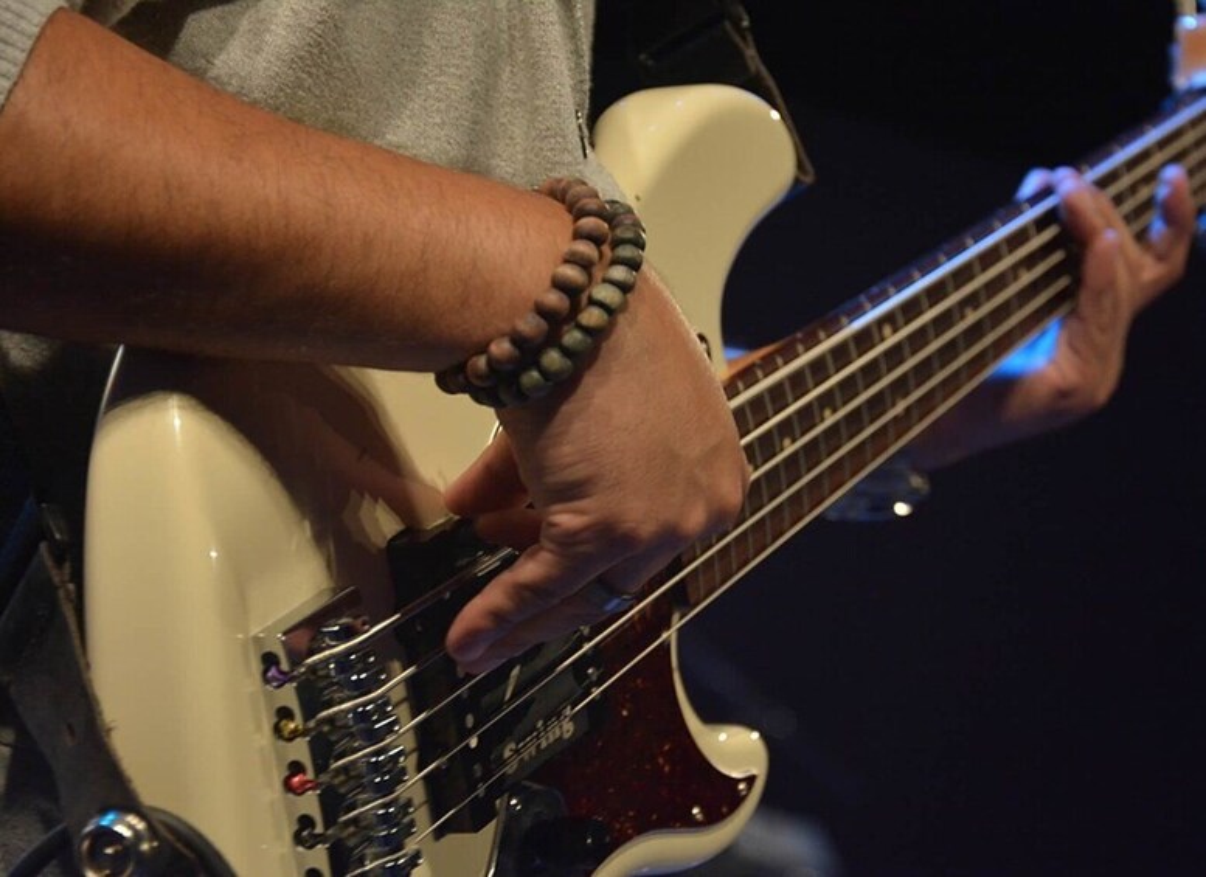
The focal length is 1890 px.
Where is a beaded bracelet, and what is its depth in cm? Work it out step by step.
Position in the image: (557, 303)
Endpoints: (491, 407), (627, 205)
Apparent size = √((627 - 491)² + (407 - 205)²) = 244 px
Real size ≈ 6.6 cm
Depth = focal length · real size / apparent size = 1890 · 6.6 / 244 = 51.1 cm
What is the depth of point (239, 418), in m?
0.519
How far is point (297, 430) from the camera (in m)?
0.531
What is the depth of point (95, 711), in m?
0.498
